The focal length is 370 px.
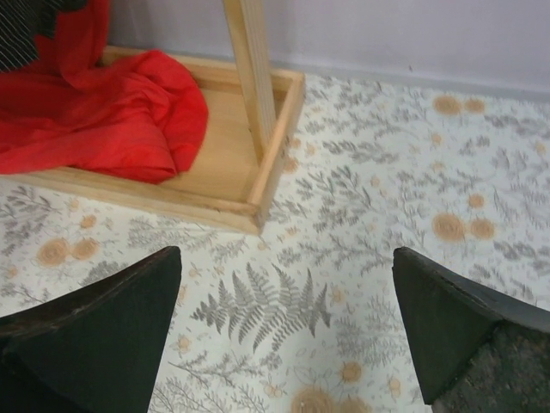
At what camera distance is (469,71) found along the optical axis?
22.10 inches

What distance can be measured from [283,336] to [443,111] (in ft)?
1.296

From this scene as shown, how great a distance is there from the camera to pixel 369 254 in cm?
44.5

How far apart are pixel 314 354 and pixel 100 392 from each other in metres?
0.340

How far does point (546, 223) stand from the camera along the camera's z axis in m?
0.445

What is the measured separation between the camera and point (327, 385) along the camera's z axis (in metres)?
0.380

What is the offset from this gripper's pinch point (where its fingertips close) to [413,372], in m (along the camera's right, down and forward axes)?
(0.140, 0.154, 0.230)

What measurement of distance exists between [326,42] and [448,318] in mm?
565

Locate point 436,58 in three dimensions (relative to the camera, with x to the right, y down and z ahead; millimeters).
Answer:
(246, -225, 556)

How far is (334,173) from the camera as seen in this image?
50.5cm

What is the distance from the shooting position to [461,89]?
22.06 inches

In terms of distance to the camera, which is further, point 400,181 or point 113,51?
point 113,51

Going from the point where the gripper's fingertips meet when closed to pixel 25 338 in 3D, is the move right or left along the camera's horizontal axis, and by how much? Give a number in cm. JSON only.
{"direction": "left", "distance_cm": 4.6}

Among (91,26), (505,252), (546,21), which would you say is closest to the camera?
(505,252)

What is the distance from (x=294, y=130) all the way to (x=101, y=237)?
296mm

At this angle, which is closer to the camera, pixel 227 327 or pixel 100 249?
pixel 227 327

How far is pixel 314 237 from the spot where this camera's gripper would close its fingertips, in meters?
0.316

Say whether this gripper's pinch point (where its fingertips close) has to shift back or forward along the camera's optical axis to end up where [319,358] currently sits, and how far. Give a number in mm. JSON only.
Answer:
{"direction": "forward", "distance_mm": 244}

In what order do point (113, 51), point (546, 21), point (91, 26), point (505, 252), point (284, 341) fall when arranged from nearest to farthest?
point (284, 341)
point (505, 252)
point (546, 21)
point (91, 26)
point (113, 51)

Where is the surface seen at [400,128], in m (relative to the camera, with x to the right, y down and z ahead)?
(0.182, -0.112, 0.533)

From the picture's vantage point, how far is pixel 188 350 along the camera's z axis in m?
0.409

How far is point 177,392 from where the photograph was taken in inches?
15.33

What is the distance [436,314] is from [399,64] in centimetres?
56.4

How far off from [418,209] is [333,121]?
18.0 cm

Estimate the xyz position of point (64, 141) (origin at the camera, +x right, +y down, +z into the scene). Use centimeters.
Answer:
(-27.0, -8.3, 48.7)

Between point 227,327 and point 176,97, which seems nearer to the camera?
point 227,327

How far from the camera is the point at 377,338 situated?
0.398 m
